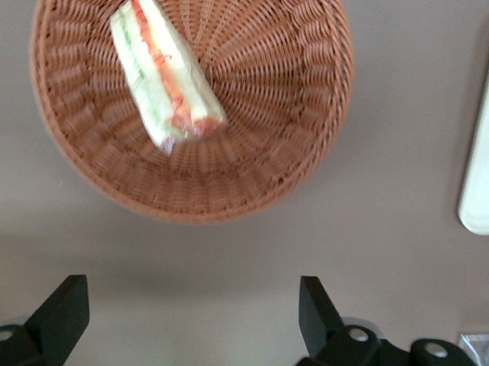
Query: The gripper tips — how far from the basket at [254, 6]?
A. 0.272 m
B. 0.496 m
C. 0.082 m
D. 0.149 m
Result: A.
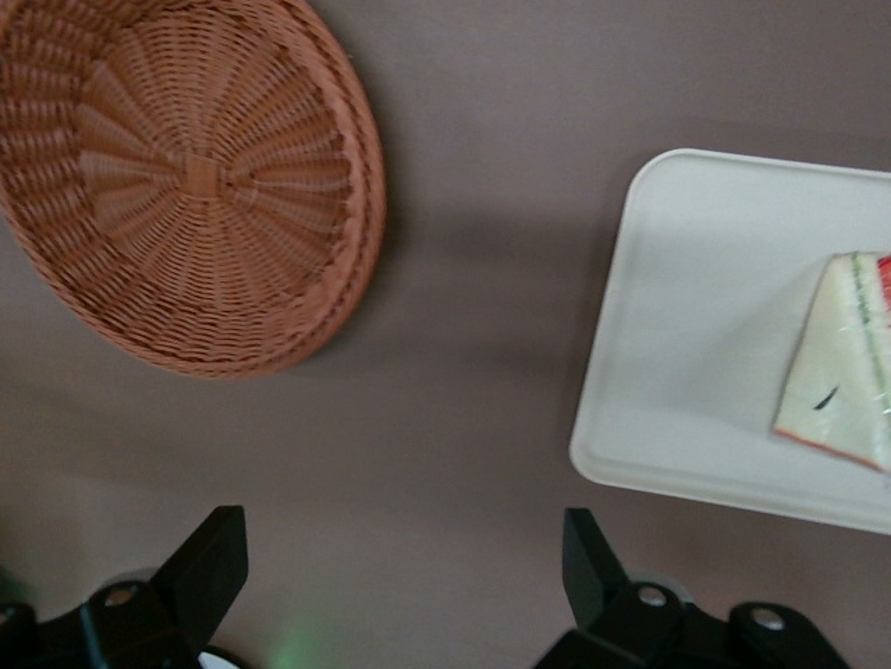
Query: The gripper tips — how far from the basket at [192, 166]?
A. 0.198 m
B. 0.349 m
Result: B.
